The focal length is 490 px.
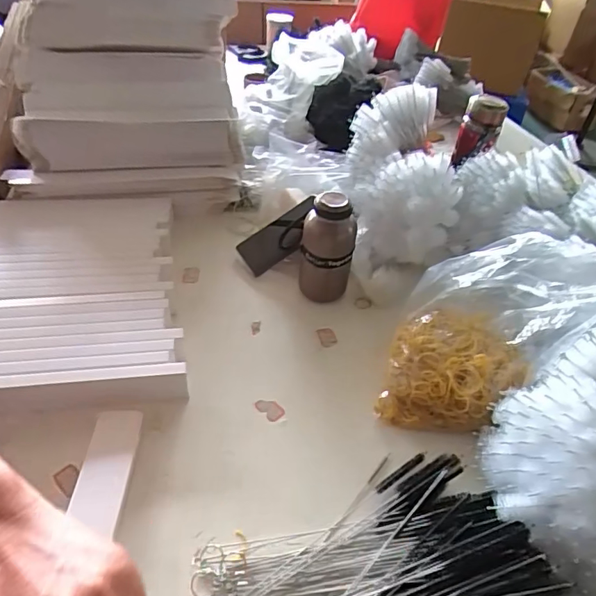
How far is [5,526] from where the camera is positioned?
259mm

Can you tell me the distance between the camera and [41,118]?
79.4cm

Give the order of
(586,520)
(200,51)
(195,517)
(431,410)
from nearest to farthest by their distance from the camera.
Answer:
(586,520), (195,517), (431,410), (200,51)

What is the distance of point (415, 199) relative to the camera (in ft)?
2.26

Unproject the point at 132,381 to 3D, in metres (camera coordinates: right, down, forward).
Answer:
(-0.194, 0.097, 0.575)

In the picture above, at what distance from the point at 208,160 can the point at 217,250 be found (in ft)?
0.56

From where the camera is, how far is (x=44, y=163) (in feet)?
2.67

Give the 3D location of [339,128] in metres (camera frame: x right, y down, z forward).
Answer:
(0.084, -0.343, 0.995)

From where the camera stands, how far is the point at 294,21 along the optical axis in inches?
52.98

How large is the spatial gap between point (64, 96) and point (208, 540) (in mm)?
778

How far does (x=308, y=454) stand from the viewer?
1.859 ft

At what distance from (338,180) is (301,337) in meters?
0.29

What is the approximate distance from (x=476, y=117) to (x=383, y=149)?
0.17 metres

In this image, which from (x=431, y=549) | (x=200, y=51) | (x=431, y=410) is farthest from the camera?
(x=200, y=51)

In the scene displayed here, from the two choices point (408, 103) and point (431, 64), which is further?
point (431, 64)

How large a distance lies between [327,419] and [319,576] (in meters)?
0.18

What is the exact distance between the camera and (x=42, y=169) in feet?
2.69

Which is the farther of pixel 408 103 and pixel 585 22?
pixel 585 22

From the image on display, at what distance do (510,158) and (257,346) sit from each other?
46.1 cm

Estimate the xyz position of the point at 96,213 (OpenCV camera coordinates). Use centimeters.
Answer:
(-32.6, -13.7, 79.8)

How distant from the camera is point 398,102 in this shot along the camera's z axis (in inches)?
31.83

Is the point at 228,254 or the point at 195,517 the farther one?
the point at 228,254

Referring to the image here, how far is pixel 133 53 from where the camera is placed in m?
0.88
